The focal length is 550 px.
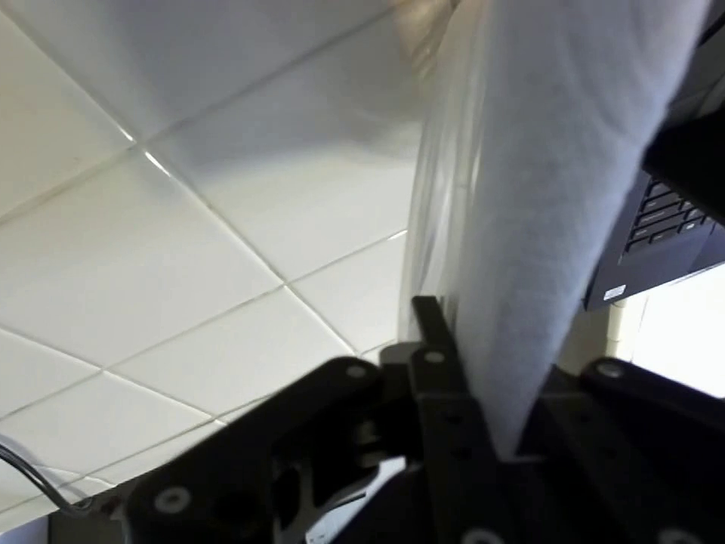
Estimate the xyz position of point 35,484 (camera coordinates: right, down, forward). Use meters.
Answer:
(-0.317, 0.206, 0.525)

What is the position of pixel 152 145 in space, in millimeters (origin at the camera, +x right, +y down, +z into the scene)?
(-98, -59, 255)

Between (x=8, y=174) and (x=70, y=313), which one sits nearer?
(x=8, y=174)

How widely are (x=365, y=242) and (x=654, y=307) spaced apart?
1.293 feet

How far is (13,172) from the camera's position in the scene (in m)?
0.24

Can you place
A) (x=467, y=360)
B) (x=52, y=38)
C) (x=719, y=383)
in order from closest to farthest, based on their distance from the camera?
(x=467, y=360)
(x=52, y=38)
(x=719, y=383)

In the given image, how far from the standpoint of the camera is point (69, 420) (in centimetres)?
44.3

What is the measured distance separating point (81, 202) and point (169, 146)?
2.14 inches

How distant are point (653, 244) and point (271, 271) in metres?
0.31

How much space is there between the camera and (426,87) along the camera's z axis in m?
0.28

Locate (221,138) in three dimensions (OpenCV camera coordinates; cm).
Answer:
(-6.8, -6.4, 26.5)

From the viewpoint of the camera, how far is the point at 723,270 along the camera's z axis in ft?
1.88

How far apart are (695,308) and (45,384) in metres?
0.66

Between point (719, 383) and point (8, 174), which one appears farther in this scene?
point (719, 383)

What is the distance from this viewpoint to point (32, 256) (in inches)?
11.33

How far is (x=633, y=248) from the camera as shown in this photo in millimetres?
449

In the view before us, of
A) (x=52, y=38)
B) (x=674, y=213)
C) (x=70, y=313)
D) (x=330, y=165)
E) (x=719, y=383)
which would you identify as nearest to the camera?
(x=52, y=38)

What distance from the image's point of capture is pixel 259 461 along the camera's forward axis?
9.1cm

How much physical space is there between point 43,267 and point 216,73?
0.15 m

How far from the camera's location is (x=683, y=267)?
514mm

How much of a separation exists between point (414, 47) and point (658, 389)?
19.4 centimetres

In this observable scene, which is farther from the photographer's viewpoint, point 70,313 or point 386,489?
point 70,313

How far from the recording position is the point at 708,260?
519mm
